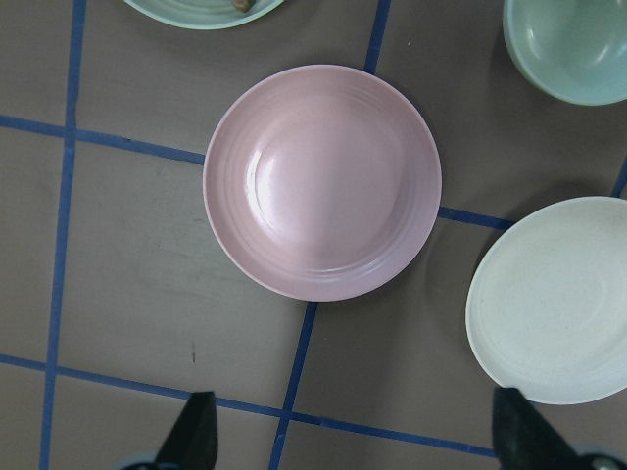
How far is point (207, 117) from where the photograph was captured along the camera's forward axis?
0.371 m

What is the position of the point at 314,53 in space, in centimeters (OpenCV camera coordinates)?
(-0.2, -14.2, 35.6)

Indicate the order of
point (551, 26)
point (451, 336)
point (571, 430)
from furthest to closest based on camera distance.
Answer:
point (571, 430)
point (451, 336)
point (551, 26)

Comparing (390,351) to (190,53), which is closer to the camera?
(190,53)

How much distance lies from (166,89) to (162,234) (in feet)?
0.403

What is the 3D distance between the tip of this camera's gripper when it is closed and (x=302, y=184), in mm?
248

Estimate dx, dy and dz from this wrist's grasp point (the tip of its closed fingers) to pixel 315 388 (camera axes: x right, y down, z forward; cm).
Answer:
(-1.4, 9.2, 28.3)

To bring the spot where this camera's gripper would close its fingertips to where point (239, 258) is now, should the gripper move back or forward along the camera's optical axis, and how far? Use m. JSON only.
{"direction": "forward", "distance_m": 0.235}

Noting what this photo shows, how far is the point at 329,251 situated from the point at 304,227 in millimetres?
31

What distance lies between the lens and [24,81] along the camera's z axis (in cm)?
36.3

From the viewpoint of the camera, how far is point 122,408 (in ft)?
1.482

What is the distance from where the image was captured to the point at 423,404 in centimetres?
44.8

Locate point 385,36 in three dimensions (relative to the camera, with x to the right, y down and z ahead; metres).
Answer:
(0.053, -0.154, 0.352)

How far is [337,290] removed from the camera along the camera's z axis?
0.408 m

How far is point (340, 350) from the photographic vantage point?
16.98 inches

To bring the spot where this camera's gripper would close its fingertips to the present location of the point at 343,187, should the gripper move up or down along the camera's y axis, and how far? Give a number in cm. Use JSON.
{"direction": "up", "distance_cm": 9.8}

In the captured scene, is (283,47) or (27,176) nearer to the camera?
(283,47)

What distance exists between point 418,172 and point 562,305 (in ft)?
0.599

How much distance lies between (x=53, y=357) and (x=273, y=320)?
0.715ft

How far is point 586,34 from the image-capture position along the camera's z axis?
34.6 centimetres

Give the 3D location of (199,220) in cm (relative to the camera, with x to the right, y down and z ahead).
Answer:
(-10.4, -1.2, 39.6)

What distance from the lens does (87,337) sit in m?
0.429

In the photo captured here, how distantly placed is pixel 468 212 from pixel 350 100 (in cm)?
14.0

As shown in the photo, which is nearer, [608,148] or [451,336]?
[608,148]

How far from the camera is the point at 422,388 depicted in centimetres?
44.2

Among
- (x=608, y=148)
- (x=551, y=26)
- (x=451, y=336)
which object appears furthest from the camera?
(x=451, y=336)

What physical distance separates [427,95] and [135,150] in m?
0.244
